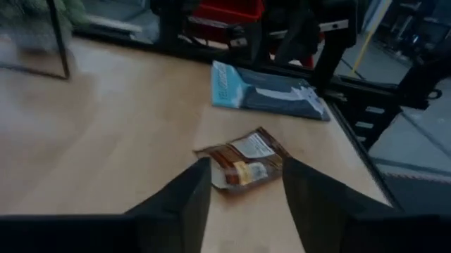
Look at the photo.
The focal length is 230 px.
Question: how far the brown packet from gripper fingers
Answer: 154 millimetres

